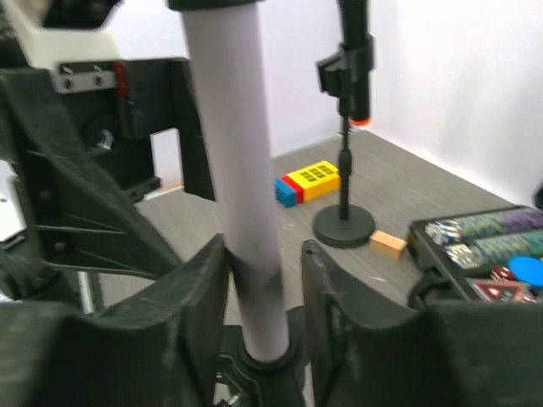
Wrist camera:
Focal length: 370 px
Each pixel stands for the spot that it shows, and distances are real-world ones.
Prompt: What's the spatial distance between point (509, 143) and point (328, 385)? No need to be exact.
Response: 73 centimetres.

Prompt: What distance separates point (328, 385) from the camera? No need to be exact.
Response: 8 centimetres.

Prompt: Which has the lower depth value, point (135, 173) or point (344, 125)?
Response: Point (135, 173).

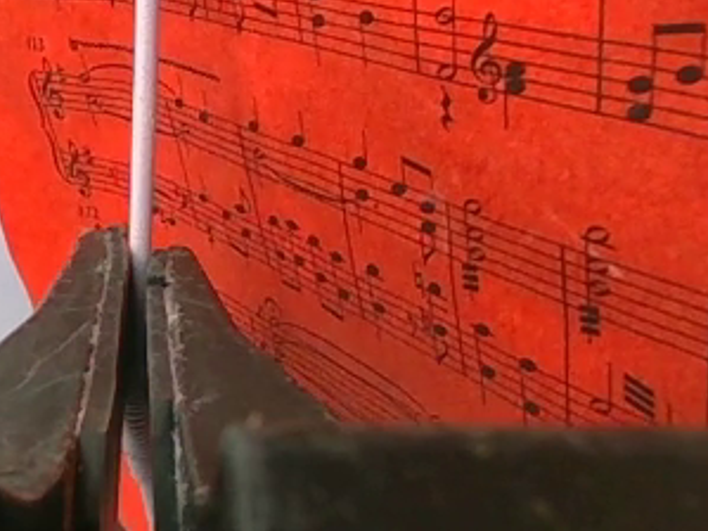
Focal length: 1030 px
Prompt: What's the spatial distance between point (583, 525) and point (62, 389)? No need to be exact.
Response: 6 centimetres.

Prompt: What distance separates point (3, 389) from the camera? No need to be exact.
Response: 9 centimetres.

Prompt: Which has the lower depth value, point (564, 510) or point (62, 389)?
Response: Point (564, 510).

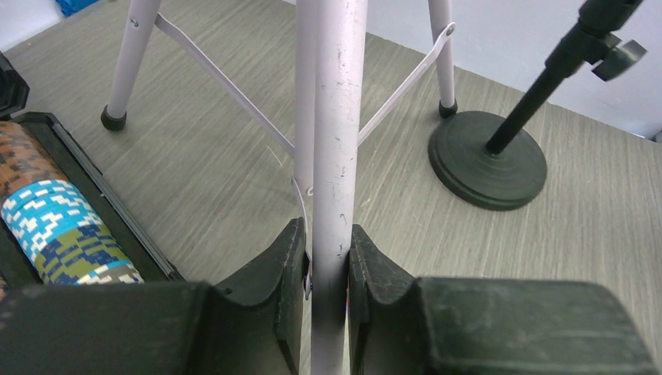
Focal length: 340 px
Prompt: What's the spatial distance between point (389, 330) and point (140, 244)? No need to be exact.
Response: 20 centimetres.

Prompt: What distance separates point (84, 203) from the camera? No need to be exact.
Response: 21 centimetres.

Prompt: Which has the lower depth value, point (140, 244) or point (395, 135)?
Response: Point (140, 244).

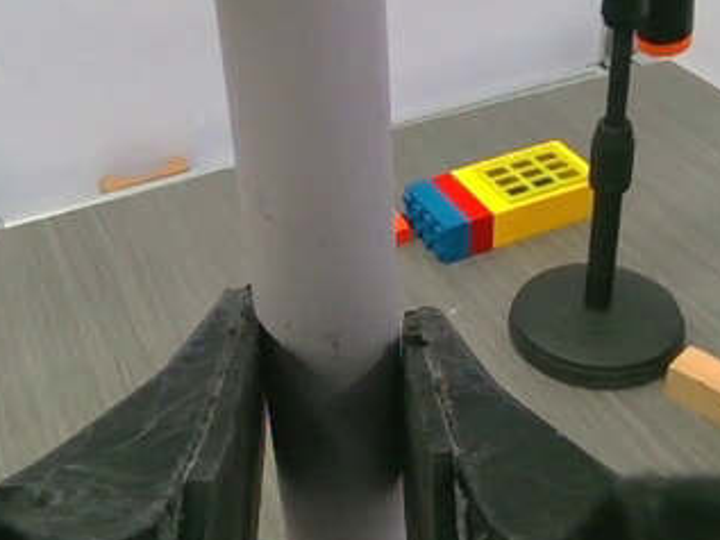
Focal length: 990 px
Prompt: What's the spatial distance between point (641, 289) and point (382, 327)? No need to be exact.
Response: 54 centimetres.

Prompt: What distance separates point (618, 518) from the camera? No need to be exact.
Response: 4 centimetres.

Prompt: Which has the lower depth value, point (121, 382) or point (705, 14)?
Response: Point (121, 382).

